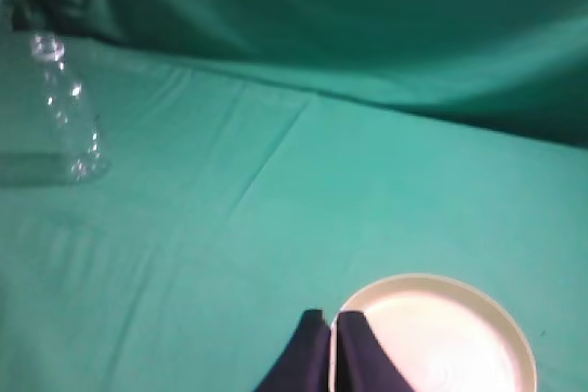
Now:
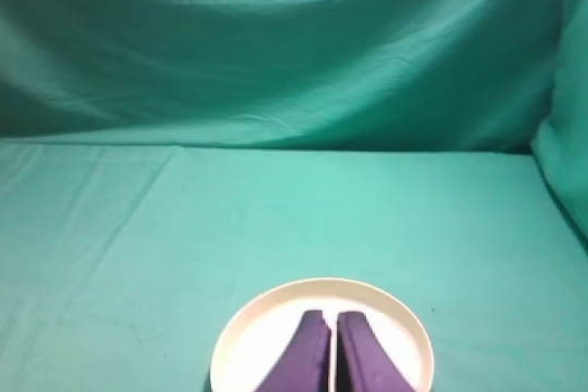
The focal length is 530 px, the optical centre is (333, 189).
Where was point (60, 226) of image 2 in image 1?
[203, 162]
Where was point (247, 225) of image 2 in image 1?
[371, 197]
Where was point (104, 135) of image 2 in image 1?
[247, 68]
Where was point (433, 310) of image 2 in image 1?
[546, 335]
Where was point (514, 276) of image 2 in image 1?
out of view
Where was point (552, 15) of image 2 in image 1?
out of view
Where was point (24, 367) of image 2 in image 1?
[167, 299]
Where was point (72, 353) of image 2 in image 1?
[206, 295]
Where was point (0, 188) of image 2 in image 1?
[153, 110]
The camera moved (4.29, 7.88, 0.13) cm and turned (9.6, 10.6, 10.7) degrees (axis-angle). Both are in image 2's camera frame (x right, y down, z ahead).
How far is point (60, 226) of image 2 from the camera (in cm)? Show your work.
In image 1: (203, 162)
Lens distortion: small
With the camera's turn undone = (203, 162) rotated by (-9.6, -10.6, -10.7) degrees = (97, 288)
Disparity in y = 288 - 226 = 62 px
Pixels from centre = 288 - 189 = 99 px
Depth = (focal length * move down - pixels from centre * move ahead) / disparity = (530 * 7.88 - 99 * 0.13) / 62 = (4176.4 - 12.87) / 62 = 4163.53 / 62 = 67.2 cm
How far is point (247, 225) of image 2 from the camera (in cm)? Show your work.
In image 1: (371, 197)
Lens distortion: small
With the camera's turn undone = (371, 197) rotated by (-9.6, -10.6, -10.7) degrees = (282, 289)
Disparity in y = 289 - 225 = 64 px
Pixels from centre = 289 - 189 = 100 px
Depth = (focal length * move down - pixels from centre * move ahead) / disparity = (530 * 7.88 - 100 * 0.13) / 64 = (4176.4 - 13) / 64 = 4163.4 / 64 = 65.1 cm
